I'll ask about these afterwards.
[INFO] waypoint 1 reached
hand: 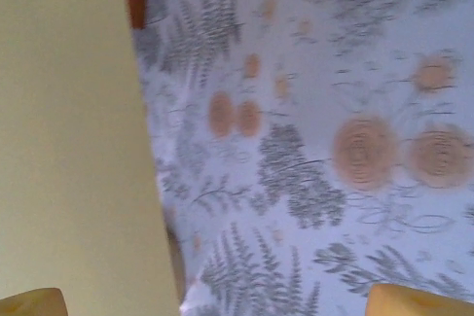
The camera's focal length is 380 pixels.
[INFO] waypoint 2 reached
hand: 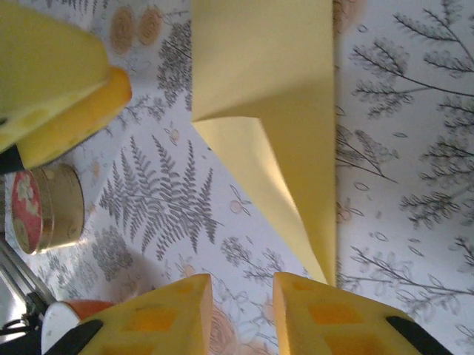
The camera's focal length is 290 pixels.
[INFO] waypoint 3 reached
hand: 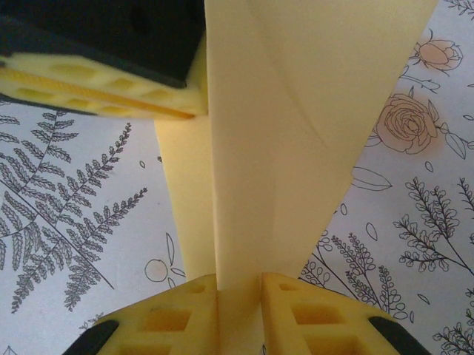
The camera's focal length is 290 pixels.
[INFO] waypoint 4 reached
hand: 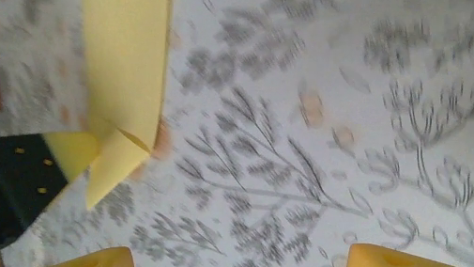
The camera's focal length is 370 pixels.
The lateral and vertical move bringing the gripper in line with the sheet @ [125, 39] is 7.6 centimetres to the left and 1.8 centimetres up.
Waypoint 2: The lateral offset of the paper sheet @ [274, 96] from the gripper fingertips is 1.9 centimetres to the right.
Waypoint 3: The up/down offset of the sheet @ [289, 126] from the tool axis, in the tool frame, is 4.4 centimetres up.
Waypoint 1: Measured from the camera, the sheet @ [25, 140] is 12.4 centimetres away.
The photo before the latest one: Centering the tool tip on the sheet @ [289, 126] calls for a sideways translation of 1.7 centimetres to the right.
